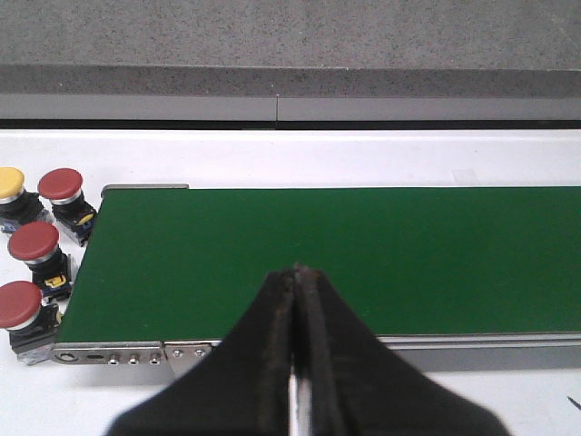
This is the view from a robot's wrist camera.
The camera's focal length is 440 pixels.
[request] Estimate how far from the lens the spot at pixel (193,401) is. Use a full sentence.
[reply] From the lens, the spot at pixel (193,401) is about 0.062 m away.
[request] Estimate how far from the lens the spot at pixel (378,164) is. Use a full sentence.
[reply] From the lens, the spot at pixel (378,164) is about 0.547 m away.
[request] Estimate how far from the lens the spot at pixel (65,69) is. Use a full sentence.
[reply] From the lens, the spot at pixel (65,69) is about 0.499 m away.
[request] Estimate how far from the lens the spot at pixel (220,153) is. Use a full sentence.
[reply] From the lens, the spot at pixel (220,153) is about 0.550 m away.
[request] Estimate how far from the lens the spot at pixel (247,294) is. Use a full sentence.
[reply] From the lens, the spot at pixel (247,294) is about 0.346 m away.
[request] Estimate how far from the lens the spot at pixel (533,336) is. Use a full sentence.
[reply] From the lens, the spot at pixel (533,336) is about 0.334 m away.
